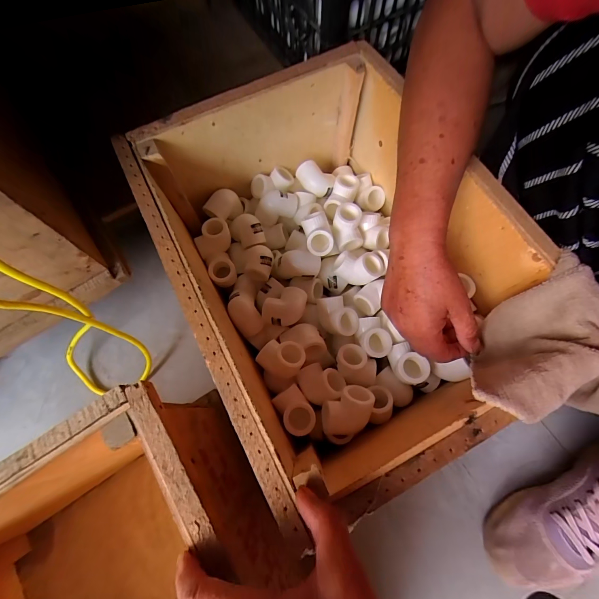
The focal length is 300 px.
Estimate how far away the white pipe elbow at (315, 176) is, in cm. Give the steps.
Endpoints: (297, 167), (330, 191)
Actual size ≈ 6.0 cm
Size in pixels = √((330 - 297)² + (191 - 167)²) = 41 px
Distance from the camera = focal length · actual size / size in pixels = 300 · 6.0 / 41 = 43.9 cm
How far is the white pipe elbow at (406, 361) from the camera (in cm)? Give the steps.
Endpoints: (391, 351), (426, 381)
Actual size ≈ 5.4 cm
Size in pixels = √((426 - 391)² + (381 - 351)²) = 46 px
Distance from the camera = focal length · actual size / size in pixels = 300 · 5.4 / 46 = 35.2 cm
